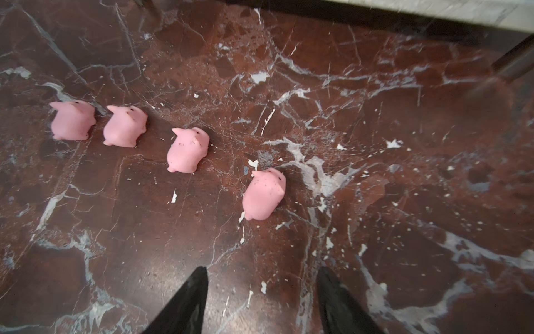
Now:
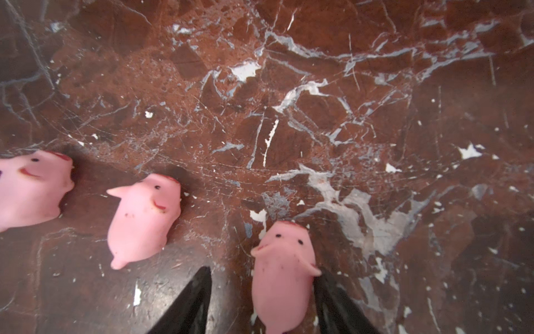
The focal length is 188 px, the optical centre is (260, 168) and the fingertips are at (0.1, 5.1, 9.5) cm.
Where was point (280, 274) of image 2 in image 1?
[263, 189]
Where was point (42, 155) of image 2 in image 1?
[135, 108]
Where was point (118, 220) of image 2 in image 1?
[174, 146]
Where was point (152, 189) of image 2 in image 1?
[195, 133]
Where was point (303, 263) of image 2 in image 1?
[277, 186]
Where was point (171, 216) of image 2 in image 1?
[203, 151]
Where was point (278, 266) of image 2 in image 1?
[263, 184]
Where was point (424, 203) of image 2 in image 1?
[357, 170]
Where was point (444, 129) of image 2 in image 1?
[379, 128]
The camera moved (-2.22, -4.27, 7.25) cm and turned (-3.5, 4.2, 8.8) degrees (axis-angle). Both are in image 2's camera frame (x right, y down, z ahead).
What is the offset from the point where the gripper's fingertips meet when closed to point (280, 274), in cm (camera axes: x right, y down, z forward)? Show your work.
Same point in image 1: (263, 189)
Lens distortion: small
With the camera's turn undone = (263, 189) rotated by (3.5, -4.2, -8.8) degrees = (252, 178)
Parallax in y = 178 - 274 = -96 px
Pixels from centre = 178 - 168 = 10 px
Depth = (focal length * move down - pixels from centre * move ahead) / parallax = (188 * (-4.27) - 10 * 7.25) / (-96) = (-802.76 - 72.5) / (-96) = -875.26 / (-96) = 9.1 cm
Right of the camera ~ 1.0 cm
Down from the camera ~ 4.8 cm
From the fingertips = (right, down, depth) - fingertips = (1.0, 4.8, 9.1) - (0.1, 5.1, 9.5) = (0.9, -0.3, -0.4) cm
If I closed now, would that point be between the fingertips? yes
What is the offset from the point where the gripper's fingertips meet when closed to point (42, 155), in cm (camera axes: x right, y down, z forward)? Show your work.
Same point in image 1: (135, 108)
Lens distortion: small
With the camera's turn undone = (135, 108) rotated by (3.5, -4.2, -8.8) degrees = (102, 114)
Parallax in x = 102 - 42 = 60 px
Pixels from centre = 102 - 260 = -158 px
Depth = (focal length * move right - pixels from centre * move ahead) / parallax = (188 * (-2.22) - (-158) * 7.25) / 60 = (-417.36 - (-1145.5)) / 60 = 728.14 / 60 = 12.1 cm
Right of the camera = (x - centre x) * depth / focal length = (42 - 260) * 12.1 / 188 = -14.0 cm
Down from the camera = (y - centre y) * depth / focal length = (155 - 168) * 12.1 / 188 = -0.8 cm
From the fingertips = (right, down, depth) - fingertips = (-14.0, -0.8, 12.1) - (0.1, 5.1, 9.5) = (-14.1, -5.9, 2.6) cm
If I closed now, would that point be between the fingertips? no
